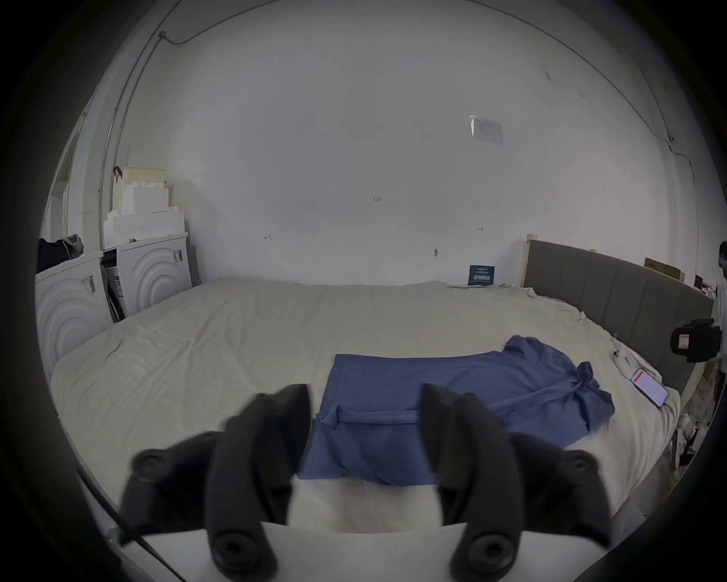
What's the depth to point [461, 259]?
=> 115.4cm
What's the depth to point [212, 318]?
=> 65.1cm
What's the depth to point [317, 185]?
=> 107.0cm
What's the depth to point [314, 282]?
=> 123.1cm
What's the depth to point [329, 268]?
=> 120.4cm
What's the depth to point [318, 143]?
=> 99.4cm
